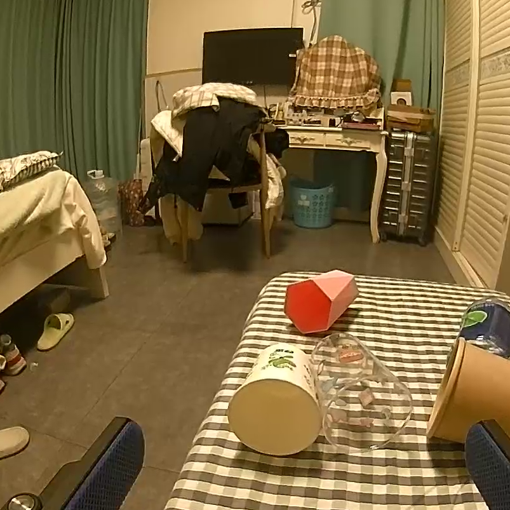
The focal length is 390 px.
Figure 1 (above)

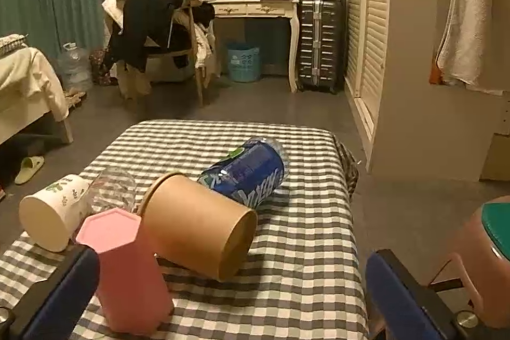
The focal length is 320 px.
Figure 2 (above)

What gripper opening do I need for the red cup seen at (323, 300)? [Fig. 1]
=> around 6.2cm
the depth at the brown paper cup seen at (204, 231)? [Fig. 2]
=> around 25.5cm
